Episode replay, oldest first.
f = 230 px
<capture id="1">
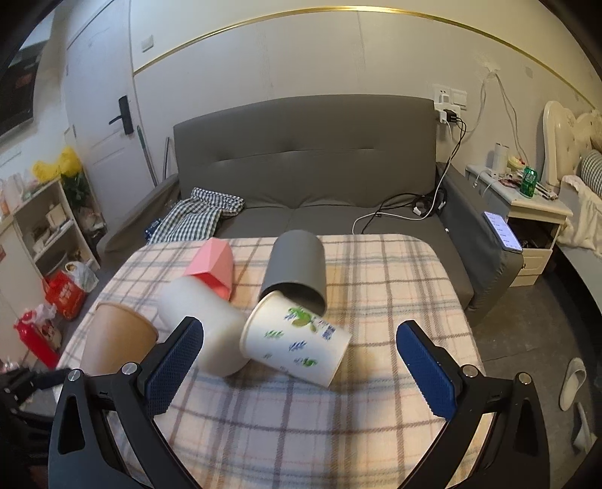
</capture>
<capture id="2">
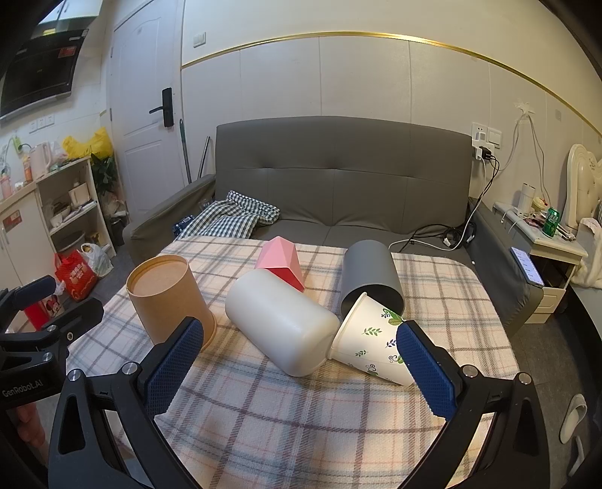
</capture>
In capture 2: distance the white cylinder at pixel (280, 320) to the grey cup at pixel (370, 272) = 107 millimeters
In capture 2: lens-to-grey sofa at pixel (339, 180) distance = 891 millimeters
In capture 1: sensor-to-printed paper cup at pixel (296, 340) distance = 174 millimeters
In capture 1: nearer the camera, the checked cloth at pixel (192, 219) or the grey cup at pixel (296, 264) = the grey cup
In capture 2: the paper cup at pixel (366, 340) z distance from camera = 174 millimeters
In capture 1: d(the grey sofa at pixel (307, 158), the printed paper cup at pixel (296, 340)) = 802 millimeters
